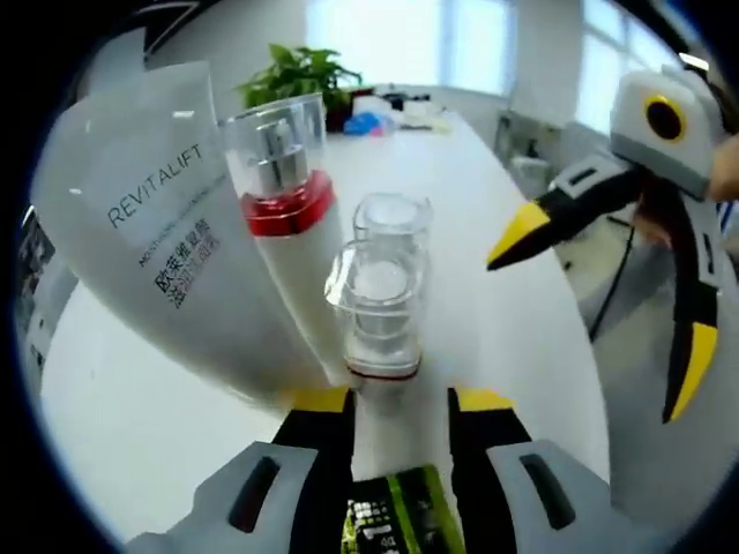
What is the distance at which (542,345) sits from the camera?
0.179 meters

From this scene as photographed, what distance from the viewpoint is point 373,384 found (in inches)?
3.42

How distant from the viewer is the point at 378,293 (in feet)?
0.216

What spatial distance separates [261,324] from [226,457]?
14.2cm

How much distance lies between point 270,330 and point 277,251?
0.097 feet

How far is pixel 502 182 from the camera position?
0.404 metres

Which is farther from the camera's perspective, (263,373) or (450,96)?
(450,96)

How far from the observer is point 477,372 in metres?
0.167

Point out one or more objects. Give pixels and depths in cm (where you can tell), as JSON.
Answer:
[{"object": "tube", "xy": [149, 231]}, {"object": "pump bottle", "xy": [283, 197], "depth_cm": 7.8}]

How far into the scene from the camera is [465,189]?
0.372 m

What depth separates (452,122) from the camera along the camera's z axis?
2.816 ft

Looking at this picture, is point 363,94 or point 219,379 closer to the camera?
point 219,379

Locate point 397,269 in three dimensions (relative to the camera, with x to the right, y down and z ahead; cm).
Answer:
(0.1, -0.4, 7.1)

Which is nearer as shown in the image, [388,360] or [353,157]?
[388,360]

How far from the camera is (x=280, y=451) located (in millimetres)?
55

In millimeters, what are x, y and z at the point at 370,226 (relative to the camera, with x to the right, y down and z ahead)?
(-8, -21, 87)

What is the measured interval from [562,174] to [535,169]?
4.550 ft

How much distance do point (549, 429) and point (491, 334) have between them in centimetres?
9.5
